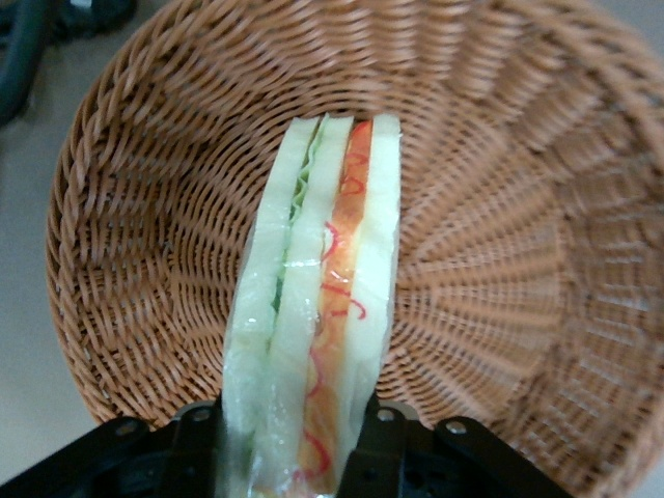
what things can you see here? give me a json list ["wrapped sandwich", "wicker basket", "black gripper jaws", "grey surface", "dark object in the top left corner"]
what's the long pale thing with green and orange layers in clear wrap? a wrapped sandwich
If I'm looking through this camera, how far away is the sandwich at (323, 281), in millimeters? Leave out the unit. 132
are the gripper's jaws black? yes, they're black
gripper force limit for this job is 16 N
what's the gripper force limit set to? 16 N
